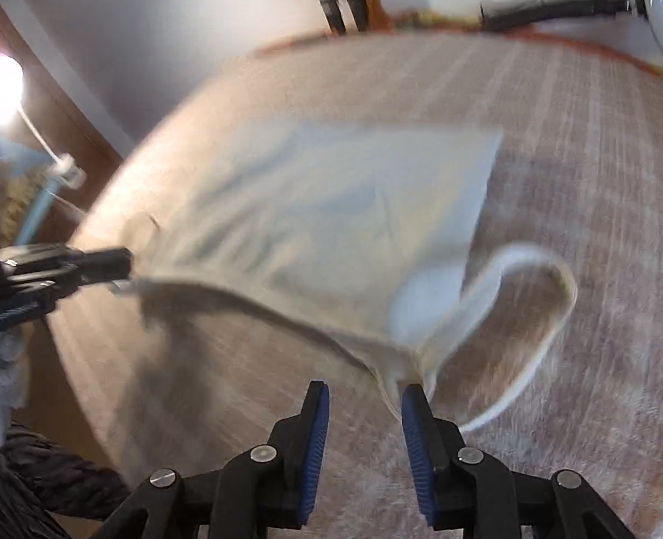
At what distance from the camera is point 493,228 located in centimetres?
18.0

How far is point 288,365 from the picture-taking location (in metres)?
0.184

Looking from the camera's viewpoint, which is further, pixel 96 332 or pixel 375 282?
pixel 96 332

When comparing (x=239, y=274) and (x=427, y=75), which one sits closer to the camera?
(x=239, y=274)

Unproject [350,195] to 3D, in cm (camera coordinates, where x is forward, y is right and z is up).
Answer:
(22.5, 1.2, 5.0)

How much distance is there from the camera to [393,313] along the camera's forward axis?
16.9 cm

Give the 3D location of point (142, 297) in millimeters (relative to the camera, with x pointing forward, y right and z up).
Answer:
(276, -175, -22)

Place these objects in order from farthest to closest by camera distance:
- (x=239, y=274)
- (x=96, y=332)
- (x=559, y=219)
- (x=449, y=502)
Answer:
1. (x=96, y=332)
2. (x=239, y=274)
3. (x=559, y=219)
4. (x=449, y=502)

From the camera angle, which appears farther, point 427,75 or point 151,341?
point 427,75

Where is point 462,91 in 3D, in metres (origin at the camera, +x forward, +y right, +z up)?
(0.261, 0.116, 0.167)

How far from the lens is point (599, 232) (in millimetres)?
151

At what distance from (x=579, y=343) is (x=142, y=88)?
54.88 inches

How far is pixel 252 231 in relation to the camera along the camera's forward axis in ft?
0.805

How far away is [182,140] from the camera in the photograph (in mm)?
429

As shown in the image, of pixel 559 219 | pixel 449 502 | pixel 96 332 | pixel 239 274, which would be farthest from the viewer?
pixel 96 332

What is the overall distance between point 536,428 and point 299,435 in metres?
0.111

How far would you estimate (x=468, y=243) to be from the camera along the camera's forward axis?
0.578 ft

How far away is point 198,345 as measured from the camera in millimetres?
219

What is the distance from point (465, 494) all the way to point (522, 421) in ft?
0.280

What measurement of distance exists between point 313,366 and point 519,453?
0.116m

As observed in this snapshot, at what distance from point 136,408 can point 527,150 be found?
1.151 ft

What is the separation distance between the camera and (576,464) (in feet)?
0.329

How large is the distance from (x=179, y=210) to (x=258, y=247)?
138 millimetres
